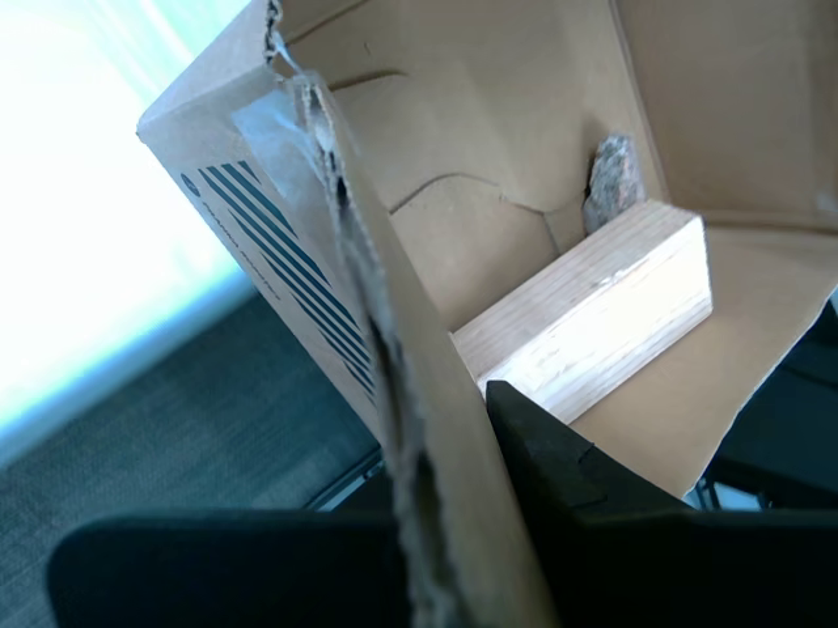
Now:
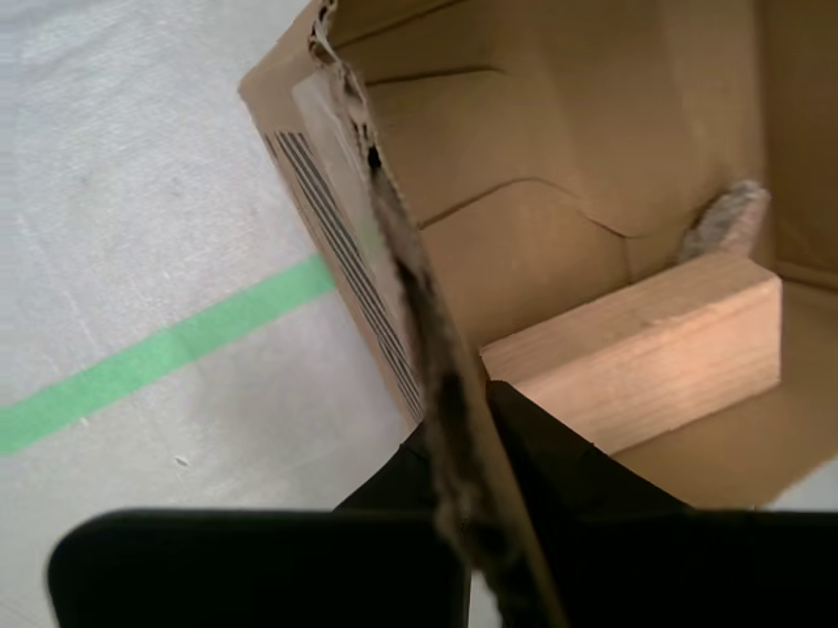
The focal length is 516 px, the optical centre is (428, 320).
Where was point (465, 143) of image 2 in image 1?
[378, 143]
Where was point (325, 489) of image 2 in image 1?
hidden
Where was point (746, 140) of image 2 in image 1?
[632, 100]
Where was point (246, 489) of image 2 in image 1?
hidden
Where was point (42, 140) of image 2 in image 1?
out of view
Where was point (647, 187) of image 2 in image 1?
[557, 157]
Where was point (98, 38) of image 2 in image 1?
out of view
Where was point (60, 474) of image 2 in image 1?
out of view
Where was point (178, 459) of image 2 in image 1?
hidden
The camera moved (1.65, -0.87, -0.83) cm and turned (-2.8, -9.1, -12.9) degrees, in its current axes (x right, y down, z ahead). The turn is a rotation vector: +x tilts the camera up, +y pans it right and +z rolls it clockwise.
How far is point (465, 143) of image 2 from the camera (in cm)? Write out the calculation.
In image 1: (378, 143)
Lens distortion: small
Without the rotation = (378, 143) rotated by (2.8, 9.1, 12.9) degrees = (504, 116)
Shift in x = 504 - 465 = 39 px
Pixels from centre = 504 - 428 = 76 px
Depth = (focal length * move right - pixels from centre * move ahead) / shift = (516 * 1.65 - 76 * (-0.83)) / 39 = (851.4 - (-63.08)) / 39 = 914.48 / 39 = 23.4 cm
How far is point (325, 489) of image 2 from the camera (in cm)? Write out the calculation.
In image 1: hidden, so can't triangulate
Depth by eye ≈ 25.8 cm
